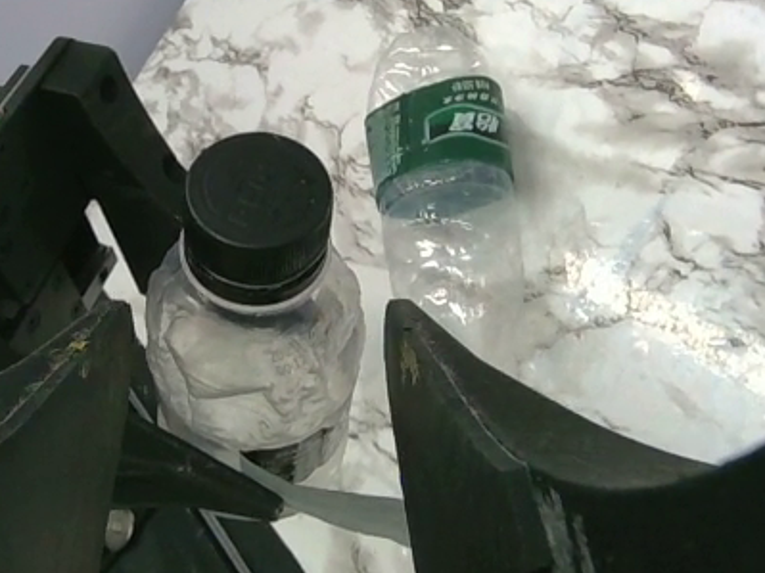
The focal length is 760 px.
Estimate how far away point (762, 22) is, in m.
0.342
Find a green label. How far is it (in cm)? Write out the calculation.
Location: (445, 121)
Edge pixels: (369, 147), (503, 121)
Apparent size = sqrt((503 - 369)^2 + (147 - 121)^2) = 136 px
True size: about 7.0 cm
Distance from the camera = focal length * true size / apparent size = 760 * 7.0 / 136 = 39.1 cm
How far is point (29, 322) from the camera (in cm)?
21.4
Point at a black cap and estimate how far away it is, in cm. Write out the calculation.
Location: (257, 225)
Edge pixels: (255, 304), (262, 133)
Apparent size = sqrt((262 - 255)^2 + (304 - 133)^2) = 171 px
True size: about 3.4 cm
Distance from the camera = focal length * true size / apparent size = 760 * 3.4 / 171 = 15.1 cm
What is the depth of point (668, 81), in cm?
36.2
